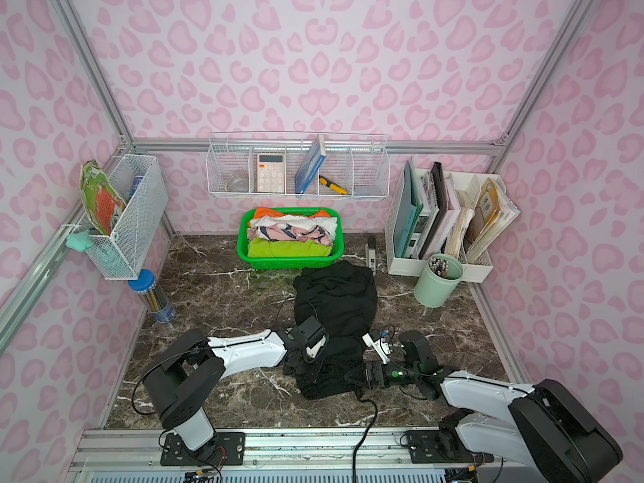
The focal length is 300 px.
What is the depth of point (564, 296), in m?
0.796
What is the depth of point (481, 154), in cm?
101.4
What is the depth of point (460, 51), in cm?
79.5
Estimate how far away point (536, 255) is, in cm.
89.2
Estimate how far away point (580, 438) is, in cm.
42.7
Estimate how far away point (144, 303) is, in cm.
89.1
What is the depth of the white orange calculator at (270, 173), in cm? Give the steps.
Actual size ≈ 12.8 cm
Endpoints: (270, 153), (270, 193)
Size in pixels = 193 - 153 = 40 px
Distance from the camera = focal length × actual size / size in pixels = 300 × 12.8 / 40 = 96.0 cm
